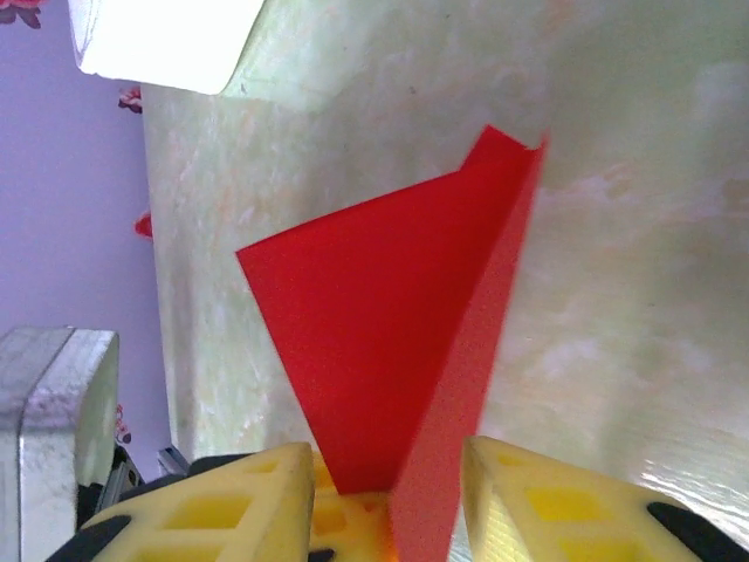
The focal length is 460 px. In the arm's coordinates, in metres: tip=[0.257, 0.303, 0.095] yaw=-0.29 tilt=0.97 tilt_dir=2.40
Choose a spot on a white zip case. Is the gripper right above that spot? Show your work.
White zip case: at (153, 41)
Spot straight below the gripper: (593, 383)
Offset right in the image ≈ -0.249 m
Offset up in the image ≈ 0.181 m
Image right, in the arm's axes = (cos(yaw), sin(yaw)) = (cos(-0.29), sin(-0.29)) = (0.958, -0.286)
Image up, in the arm's axes = (-sin(yaw), cos(yaw)) = (0.286, 0.958)
Move = offset right * image right + offset up * image up = -0.249 * (0.958, -0.286) + 0.181 * (0.286, 0.958) = (-0.187, 0.245) m
Goal = tip + move = (0.257, 0.303) + (-0.187, 0.245) = (0.070, 0.548) m
Distance to move = sqrt((-0.187)^2 + 0.245^2) = 0.308 m
Lined up (within 0.02 m)? 0.308 >= 0.02, so no
